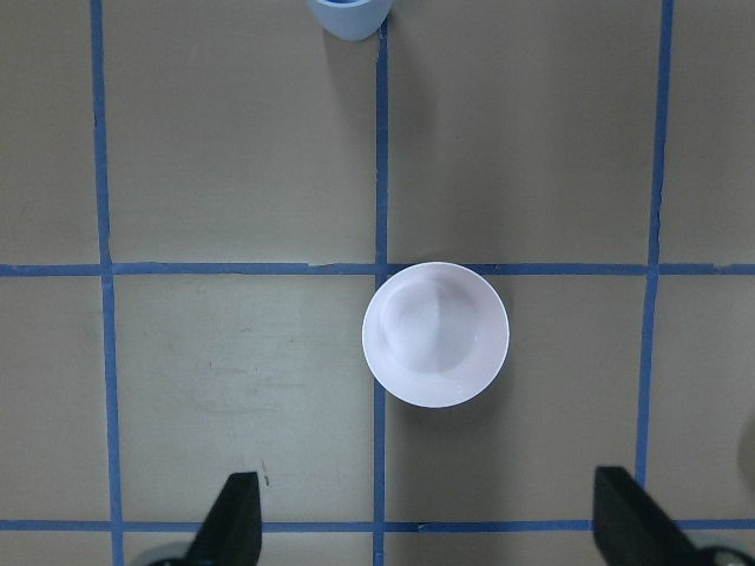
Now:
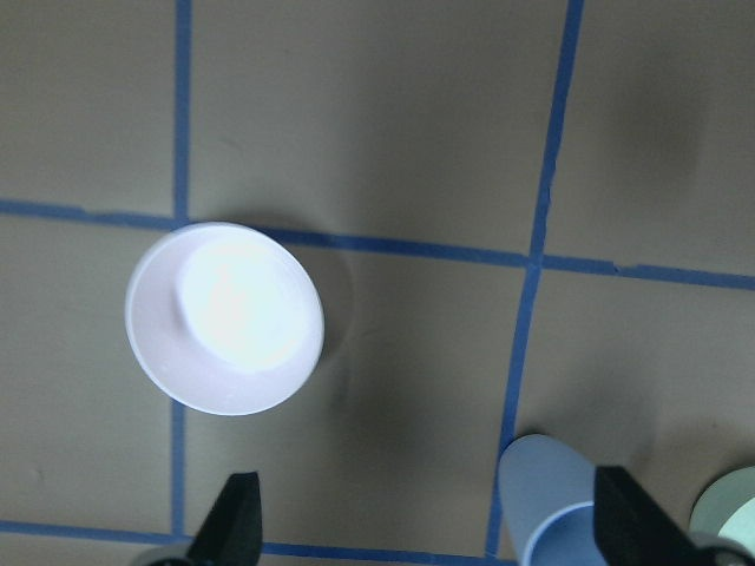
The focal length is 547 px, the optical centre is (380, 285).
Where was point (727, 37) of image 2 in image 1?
out of view
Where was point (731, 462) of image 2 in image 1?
out of view
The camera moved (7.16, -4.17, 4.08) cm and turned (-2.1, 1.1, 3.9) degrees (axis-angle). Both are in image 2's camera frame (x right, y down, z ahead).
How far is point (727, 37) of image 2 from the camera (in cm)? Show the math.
Same point in image 1: out of view, so can't triangulate
Depth by eye ≈ 42.2 cm
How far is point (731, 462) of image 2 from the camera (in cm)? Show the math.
Same point in image 1: out of view, so can't triangulate
Depth by eye ≈ 47.2 cm
